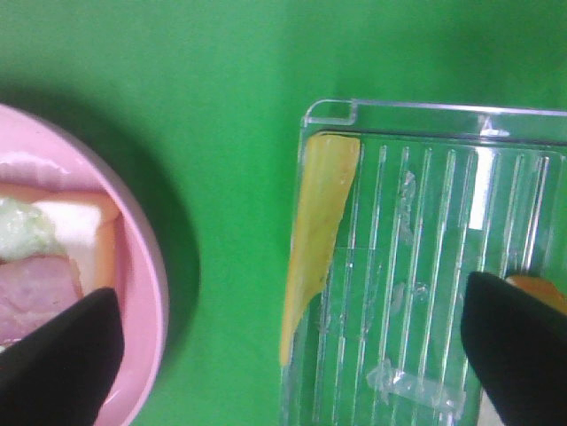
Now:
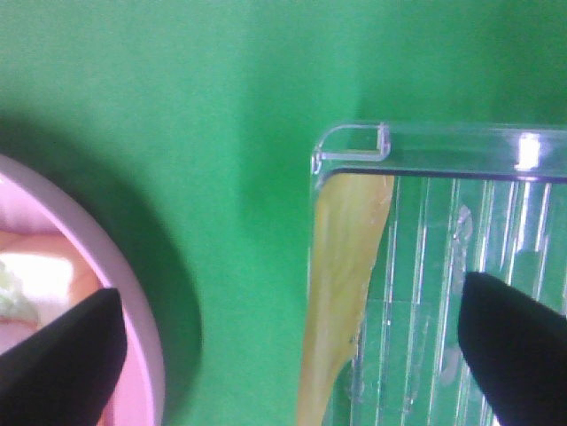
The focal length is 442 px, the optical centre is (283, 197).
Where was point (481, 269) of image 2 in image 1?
[421, 221]
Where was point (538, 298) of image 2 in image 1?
[463, 244]
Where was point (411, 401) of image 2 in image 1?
[366, 331]
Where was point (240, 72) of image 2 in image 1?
[242, 64]
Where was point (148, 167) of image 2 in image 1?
[163, 137]
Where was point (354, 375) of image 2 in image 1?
[323, 310]
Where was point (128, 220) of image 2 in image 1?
[143, 181]
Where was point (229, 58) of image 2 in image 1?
[234, 52]
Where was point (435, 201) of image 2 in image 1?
[388, 168]
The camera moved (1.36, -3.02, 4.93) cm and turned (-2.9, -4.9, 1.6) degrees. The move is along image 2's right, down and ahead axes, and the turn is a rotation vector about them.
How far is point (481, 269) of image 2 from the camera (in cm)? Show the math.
Same point in image 1: (421, 221)
Lens distortion: small
With the camera's turn undone = (421, 221) rotated by (2.9, 4.9, -1.6) degrees = (464, 194)
Parallax in y = 194 - 269 = -75 px
Pixels from centre = 194 - 197 = -3 px
Depth = (focal length × move down - pixels from centre × move ahead) / parallax = (442 × (-3.02) - (-3) × 4.93) / (-75) = (-1334.84 - (-14.79)) / (-75) = -1320.05 / (-75) = 17.6 cm
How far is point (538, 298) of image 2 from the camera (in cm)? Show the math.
Same point in image 1: (463, 244)
Lens distortion: small
With the camera's turn undone = (463, 244) rotated by (2.9, 4.9, -1.6) degrees = (509, 217)
Parallax in y = 217 - 298 = -81 px
Pixels from centre = 217 - 197 = 20 px
Depth = (focal length × move down - pixels from centre × move ahead) / parallax = (442 × (-3.02) - 20 × 4.93) / (-81) = (-1334.84 - 98.6) / (-81) = -1433.44 / (-81) = 17.7 cm
